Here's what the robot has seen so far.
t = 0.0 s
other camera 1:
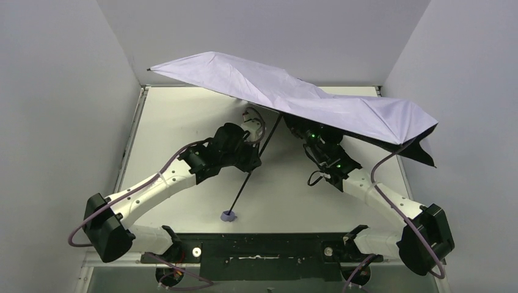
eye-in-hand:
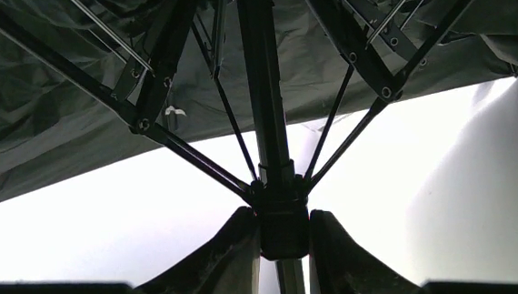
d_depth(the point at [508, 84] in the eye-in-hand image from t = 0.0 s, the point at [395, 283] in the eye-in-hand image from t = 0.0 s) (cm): 38.4
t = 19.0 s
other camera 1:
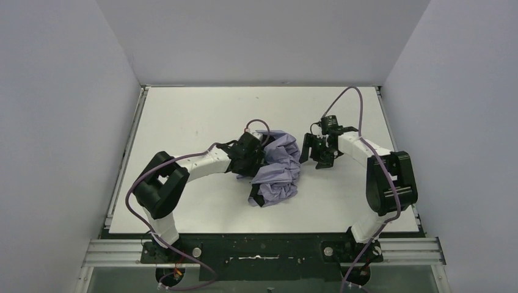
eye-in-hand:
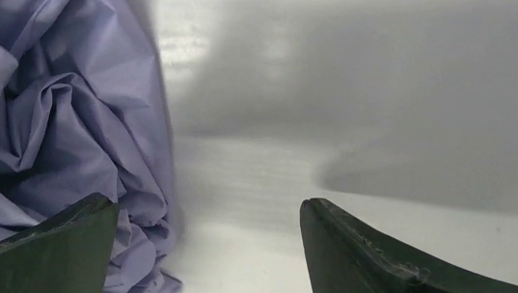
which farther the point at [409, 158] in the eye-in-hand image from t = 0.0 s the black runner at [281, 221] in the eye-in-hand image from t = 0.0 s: point at [409, 158] in the eye-in-hand image from t = 0.0 s
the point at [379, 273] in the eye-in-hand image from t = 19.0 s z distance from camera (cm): 8.4
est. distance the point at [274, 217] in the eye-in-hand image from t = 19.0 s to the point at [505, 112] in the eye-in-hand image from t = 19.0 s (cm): 9.2
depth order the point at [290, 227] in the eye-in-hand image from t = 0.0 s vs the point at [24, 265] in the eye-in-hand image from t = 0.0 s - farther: point at [24, 265] in the eye-in-hand image from t = 0.0 s
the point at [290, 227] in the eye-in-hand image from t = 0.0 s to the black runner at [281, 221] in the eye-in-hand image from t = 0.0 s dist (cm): 0.3
